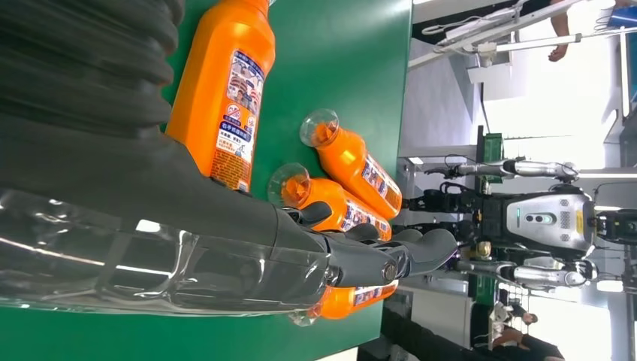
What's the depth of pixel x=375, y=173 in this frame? About 0.559 m.
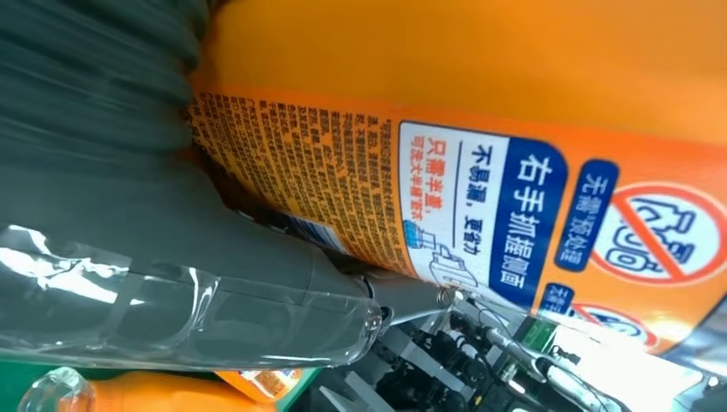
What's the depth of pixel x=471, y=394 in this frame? About 1.328 m.
